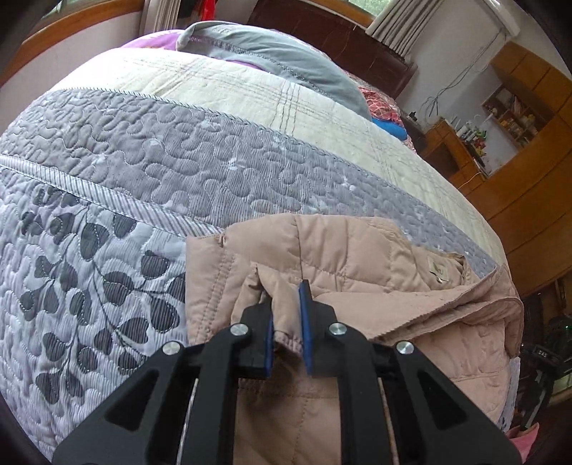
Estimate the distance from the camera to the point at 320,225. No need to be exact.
166 millimetres
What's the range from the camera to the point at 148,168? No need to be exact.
159 millimetres
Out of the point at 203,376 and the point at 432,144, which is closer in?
The point at 203,376
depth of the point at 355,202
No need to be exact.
243 millimetres
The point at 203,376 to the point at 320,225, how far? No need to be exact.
133 millimetres
